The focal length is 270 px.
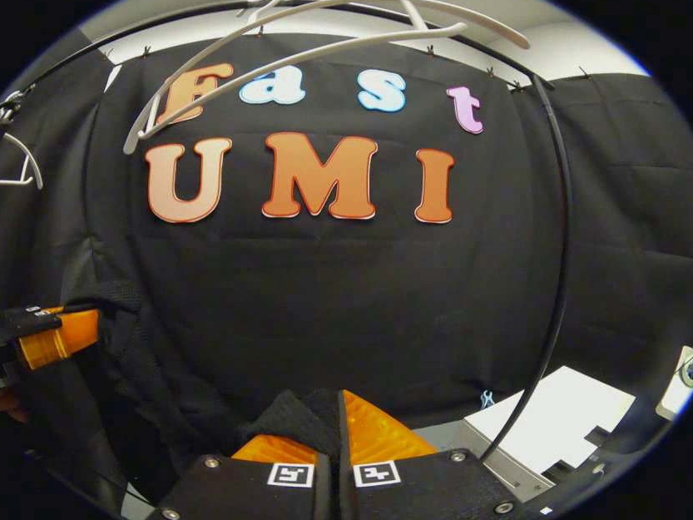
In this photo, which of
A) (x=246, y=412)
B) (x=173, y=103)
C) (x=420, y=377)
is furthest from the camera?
(x=420, y=377)

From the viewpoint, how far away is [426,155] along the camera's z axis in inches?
40.20

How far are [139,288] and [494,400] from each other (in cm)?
210.4

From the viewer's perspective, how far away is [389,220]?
3.184ft

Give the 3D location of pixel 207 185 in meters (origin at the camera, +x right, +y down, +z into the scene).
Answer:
(-0.482, -0.300, 0.812)

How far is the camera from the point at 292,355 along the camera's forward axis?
0.949m

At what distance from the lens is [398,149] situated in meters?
0.989

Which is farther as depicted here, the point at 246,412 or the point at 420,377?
the point at 420,377

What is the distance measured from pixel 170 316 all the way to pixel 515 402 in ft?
4.386

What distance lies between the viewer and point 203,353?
88.2 centimetres

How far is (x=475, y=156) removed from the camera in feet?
3.637

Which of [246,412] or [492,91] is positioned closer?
[246,412]

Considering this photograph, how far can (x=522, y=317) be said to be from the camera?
1.266m

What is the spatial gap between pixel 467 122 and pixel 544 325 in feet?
4.144

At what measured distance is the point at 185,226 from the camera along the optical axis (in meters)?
0.813

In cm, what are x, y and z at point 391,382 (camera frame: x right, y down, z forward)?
(22.1, 65.1, 112.6)

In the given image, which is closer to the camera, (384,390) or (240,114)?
(240,114)

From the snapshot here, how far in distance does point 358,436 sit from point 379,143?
1079 millimetres

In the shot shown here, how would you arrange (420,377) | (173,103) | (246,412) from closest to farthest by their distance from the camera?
1. (173,103)
2. (246,412)
3. (420,377)

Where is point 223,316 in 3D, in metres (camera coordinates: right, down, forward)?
(-0.447, 0.233, 0.877)

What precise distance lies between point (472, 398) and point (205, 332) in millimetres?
1536

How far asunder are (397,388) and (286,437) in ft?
4.141

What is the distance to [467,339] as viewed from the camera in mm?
1195
